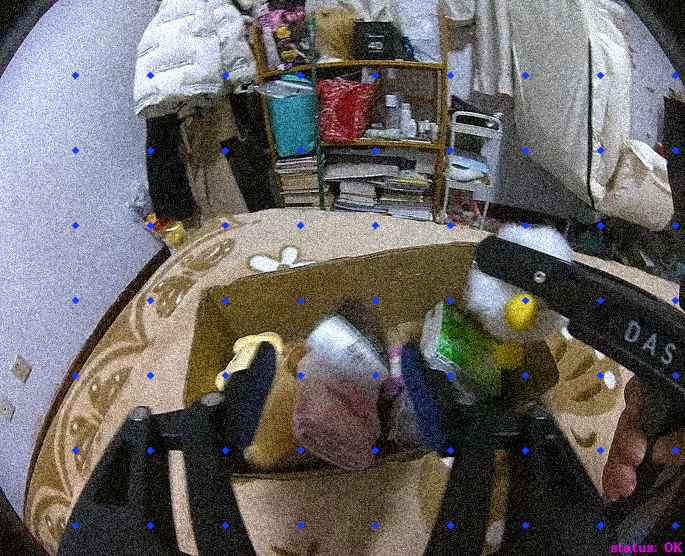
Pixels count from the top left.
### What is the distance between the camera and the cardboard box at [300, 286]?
21.0 cm

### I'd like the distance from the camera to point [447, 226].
45.6 cm

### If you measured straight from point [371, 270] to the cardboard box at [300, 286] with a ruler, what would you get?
6.0 cm

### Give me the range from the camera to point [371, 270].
21.4 cm

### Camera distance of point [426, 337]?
18.4 cm

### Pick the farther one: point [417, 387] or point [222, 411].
point [417, 387]

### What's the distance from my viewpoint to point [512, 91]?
64.7 cm

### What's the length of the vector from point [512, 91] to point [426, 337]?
107.6 cm

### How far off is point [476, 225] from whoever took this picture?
103.8 cm

